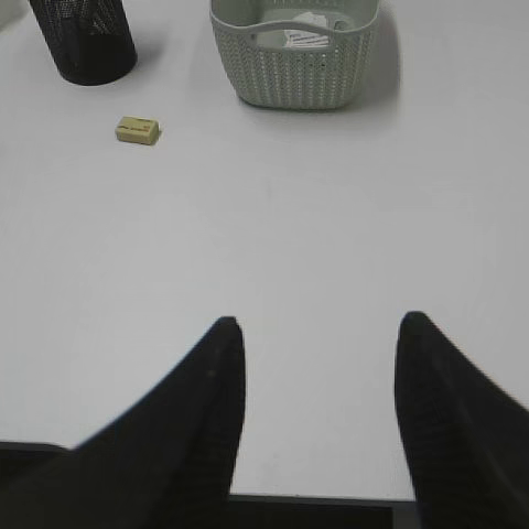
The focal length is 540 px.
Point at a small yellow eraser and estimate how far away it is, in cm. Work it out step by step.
Pixel: (133, 129)
Opposite edges: (117, 127), (158, 133)
Apparent size = sqrt((158 - 117)^2 + (133 - 127)^2) = 41 px
True size ≈ 3.6 cm
Distance = focal length * true size / apparent size = 540 * 3.6 / 41 = 47.4 cm
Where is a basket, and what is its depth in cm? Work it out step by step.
Pixel: (273, 72)
Opposite edges: (220, 55), (369, 55)
Apparent size = 369 - 220 = 149 px
True size ≈ 13.2 cm
Distance = focal length * true size / apparent size = 540 * 13.2 / 149 = 47.8 cm
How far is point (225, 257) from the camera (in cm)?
41.7
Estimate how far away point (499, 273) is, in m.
0.414
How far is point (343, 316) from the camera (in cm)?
38.9
